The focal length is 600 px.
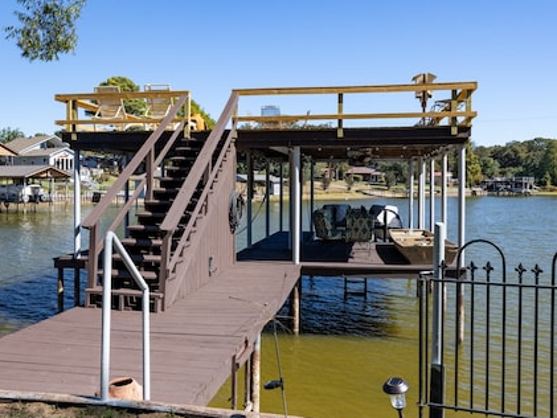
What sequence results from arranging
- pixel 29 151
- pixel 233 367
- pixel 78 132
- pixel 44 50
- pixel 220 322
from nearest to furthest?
1. pixel 233 367
2. pixel 220 322
3. pixel 44 50
4. pixel 78 132
5. pixel 29 151

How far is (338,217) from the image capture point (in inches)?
611

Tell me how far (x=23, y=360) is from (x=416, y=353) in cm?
782

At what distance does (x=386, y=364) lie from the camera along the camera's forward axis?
35.2 ft

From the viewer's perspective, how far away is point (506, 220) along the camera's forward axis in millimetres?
46112

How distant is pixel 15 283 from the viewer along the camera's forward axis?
60.6 ft

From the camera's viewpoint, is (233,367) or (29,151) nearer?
(233,367)

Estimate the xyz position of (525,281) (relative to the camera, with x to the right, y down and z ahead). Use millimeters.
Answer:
(8300, 2422, 19906)

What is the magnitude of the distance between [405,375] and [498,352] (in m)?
2.33

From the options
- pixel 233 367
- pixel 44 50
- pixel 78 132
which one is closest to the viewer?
pixel 233 367

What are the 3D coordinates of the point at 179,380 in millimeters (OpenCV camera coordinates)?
(-897, 1550, 5364)

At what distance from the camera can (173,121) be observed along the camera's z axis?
12.8m

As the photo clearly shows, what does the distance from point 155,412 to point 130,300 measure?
4163 millimetres

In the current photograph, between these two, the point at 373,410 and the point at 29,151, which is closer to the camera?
the point at 373,410

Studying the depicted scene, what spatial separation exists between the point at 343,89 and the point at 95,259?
5668 mm

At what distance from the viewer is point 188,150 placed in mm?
11654

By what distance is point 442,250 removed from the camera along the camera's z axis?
437cm

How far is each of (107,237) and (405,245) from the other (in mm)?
8120

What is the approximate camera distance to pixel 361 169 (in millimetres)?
70372

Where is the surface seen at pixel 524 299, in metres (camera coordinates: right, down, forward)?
(6.50, 2.40, 15.67)

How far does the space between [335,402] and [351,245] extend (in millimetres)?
7065

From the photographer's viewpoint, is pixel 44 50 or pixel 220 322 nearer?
pixel 220 322

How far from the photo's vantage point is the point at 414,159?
18107 mm
